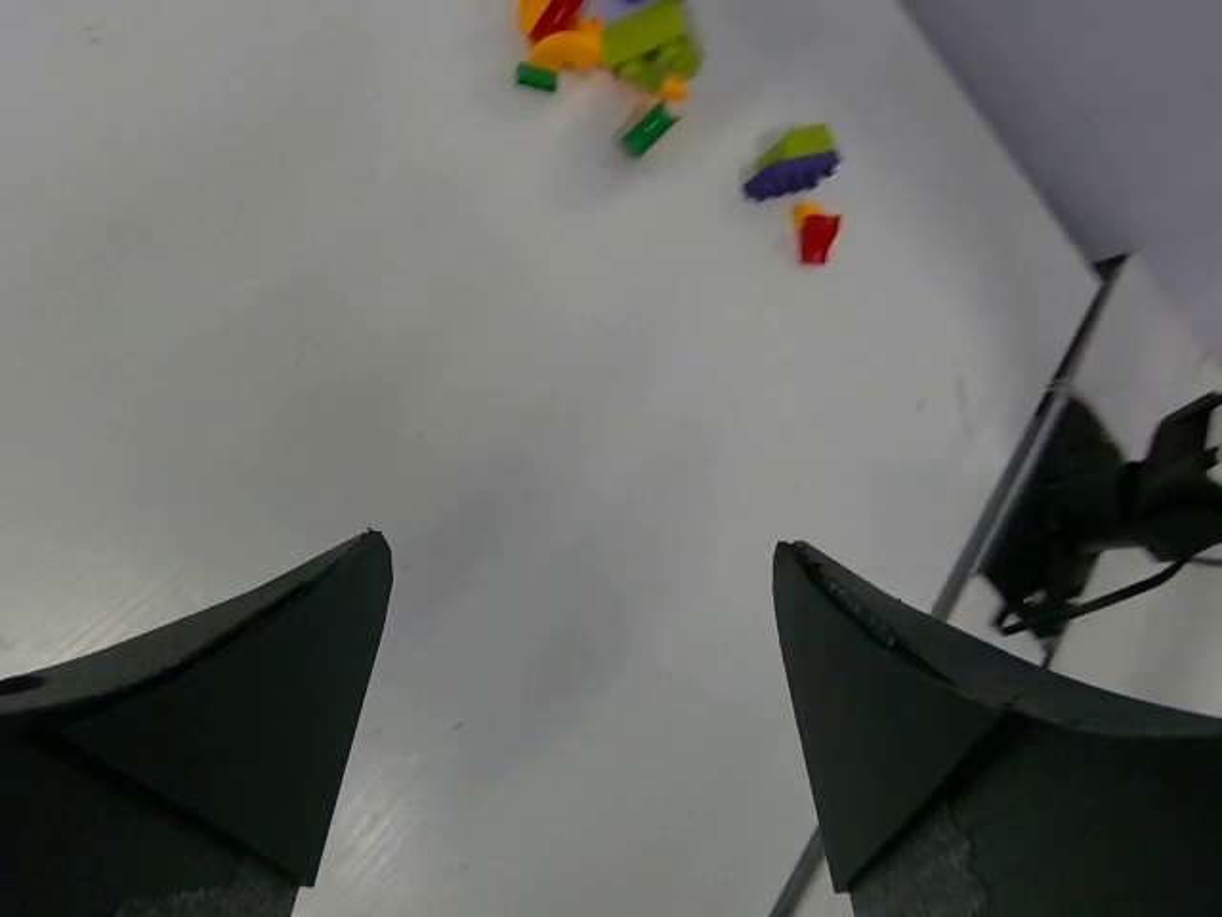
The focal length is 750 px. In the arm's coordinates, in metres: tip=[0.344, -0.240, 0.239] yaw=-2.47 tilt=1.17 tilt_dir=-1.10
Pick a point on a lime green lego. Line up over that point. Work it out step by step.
Lime green lego: at (804, 142)
Going straight down, the gripper lands at: (387, 602)
Offset right in the image: about 0.232 m
Offset up in the image: about 0.302 m
Image right, in the arm's axes = (cos(yaw), sin(yaw)) = (cos(-2.47), sin(-2.47)) = (-0.783, -0.622)
Image up, in the arm's axes = (-sin(yaw), cos(yaw)) = (0.622, -0.783)
Move = offset right * image right + offset up * image up = 0.232 * (-0.783, -0.622) + 0.302 * (0.622, -0.783) = (0.006, -0.381) m
Goal = tip + move = (0.344, -0.240) + (0.006, -0.381) = (0.350, -0.621) m
Distance to move = sqrt(0.006^2 + (-0.381)^2) = 0.381 m
Lined up before the move (within 0.02 m)? 0.381 >= 0.02, so no
